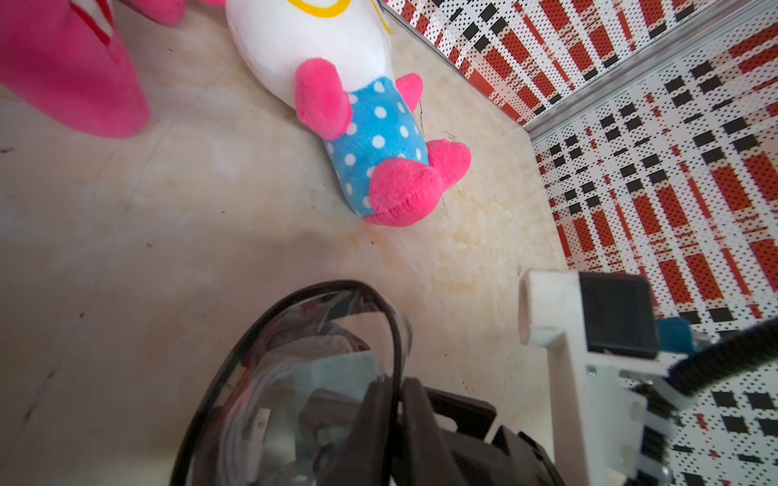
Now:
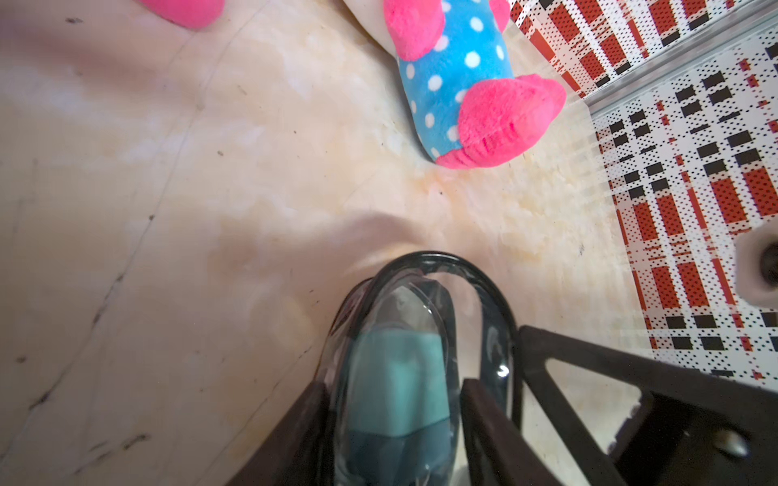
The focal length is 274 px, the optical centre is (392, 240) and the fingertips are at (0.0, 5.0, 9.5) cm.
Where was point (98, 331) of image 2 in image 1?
[29, 426]
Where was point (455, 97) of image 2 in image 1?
[366, 172]
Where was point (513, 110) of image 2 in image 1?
[407, 190]
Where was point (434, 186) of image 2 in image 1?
[366, 237]
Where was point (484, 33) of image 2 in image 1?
[388, 118]
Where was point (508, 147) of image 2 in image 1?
[408, 216]
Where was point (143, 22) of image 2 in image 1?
[74, 138]
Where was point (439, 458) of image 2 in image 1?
out of view
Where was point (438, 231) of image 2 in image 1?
[369, 278]
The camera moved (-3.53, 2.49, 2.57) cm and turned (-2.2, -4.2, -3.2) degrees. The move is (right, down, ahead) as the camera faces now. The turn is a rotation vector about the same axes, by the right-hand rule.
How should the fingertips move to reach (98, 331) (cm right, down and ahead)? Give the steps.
Same point in image 1: (29, 426)
Lens distortion: small, but non-square pixels can throw off triangulation
Depth ≈ 8.3 cm
Right of the camera = (x − centre x) × depth ÷ focal length = (98 − 392) × 8.3 ÷ 274 = -8.9 cm
Down from the camera = (y − centre y) × depth ÷ focal length = (331 − 240) × 8.3 ÷ 274 = 2.8 cm
From the fingertips = (right, down, depth) − fingertips = (-8.9, 2.8, 8.3) − (0.0, 5.0, 9.5) = (-8.9, -2.2, -1.2) cm
Between the fingers? no
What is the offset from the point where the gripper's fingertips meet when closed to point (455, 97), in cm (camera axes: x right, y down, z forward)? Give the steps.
Same point in image 1: (366, 172)
Lens distortion: small
With the camera's turn undone = (366, 172) rotated by (2.2, 4.2, 3.2) degrees = (390, 160)
Parallax in x = 390 − 455 = -65 px
Pixels from centre = 390 − 392 = -2 px
Depth = (focal length × move right − pixels from centre × move ahead) ÷ parallax = (274 × (-3.53) − (-2) × 2.57) ÷ (-65) = (-967.22 − (-5.14)) ÷ (-65) = -962.08 ÷ (-65) = 14.8 cm
Right of the camera ≈ 3.4 cm
Down from the camera ≈ -7.3 cm
From the fingertips = (right, down, depth) − fingertips = (3.4, -7.3, 14.8) − (0.0, 5.0, 9.5) = (3.4, -12.3, 5.3) cm
Between the fingers? no
